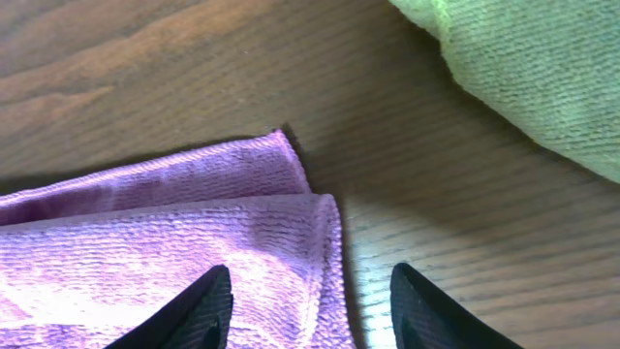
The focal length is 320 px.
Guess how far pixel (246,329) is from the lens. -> I'd estimate 13.5 cm.
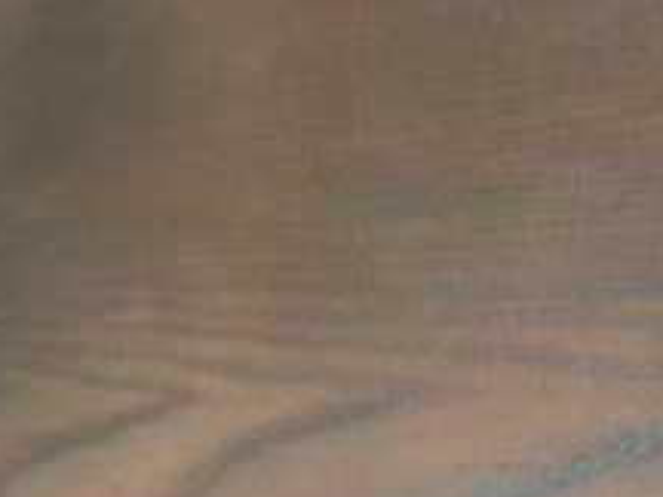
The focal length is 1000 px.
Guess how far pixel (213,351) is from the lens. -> I'd estimate 34.8 cm.
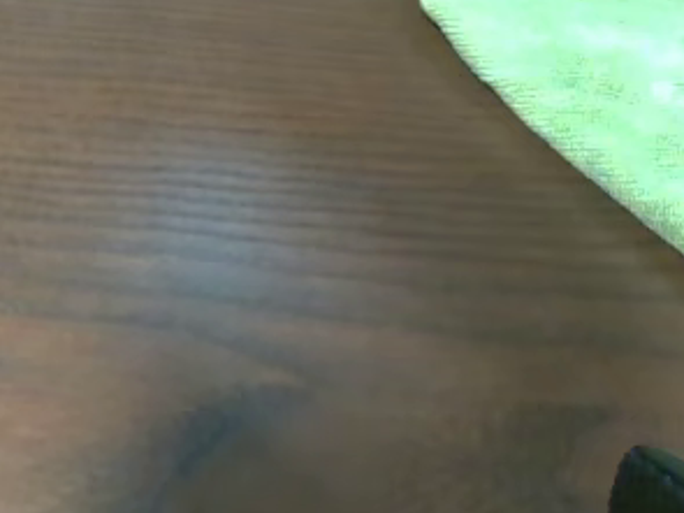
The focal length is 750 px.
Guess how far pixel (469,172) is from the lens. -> I'd estimate 22.9 cm.
